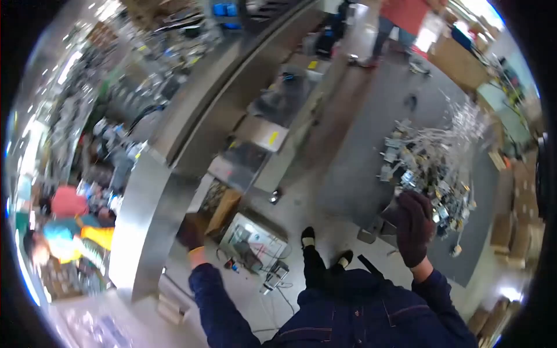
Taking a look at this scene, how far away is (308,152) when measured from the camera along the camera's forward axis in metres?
1.244

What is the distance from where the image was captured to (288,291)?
4.046 feet

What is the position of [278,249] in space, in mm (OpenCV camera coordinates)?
(-8, 493, 1161)

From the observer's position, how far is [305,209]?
1327 millimetres

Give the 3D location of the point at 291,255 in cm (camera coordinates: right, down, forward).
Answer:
(8.8, 56.9, 121.3)

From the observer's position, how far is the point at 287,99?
0.735 m

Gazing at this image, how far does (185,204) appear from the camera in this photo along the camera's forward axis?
412 millimetres

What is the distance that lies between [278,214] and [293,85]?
90.8 cm

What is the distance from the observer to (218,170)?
698 mm

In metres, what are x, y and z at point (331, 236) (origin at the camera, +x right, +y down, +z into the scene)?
(0.403, 0.456, 1.288)

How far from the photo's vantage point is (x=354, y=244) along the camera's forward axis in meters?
1.224

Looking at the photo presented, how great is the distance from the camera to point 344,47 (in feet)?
4.889

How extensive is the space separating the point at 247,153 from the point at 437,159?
70.8 centimetres

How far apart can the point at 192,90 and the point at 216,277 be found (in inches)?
18.69

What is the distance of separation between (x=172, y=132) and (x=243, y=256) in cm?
100.6

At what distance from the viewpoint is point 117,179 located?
0.515 meters
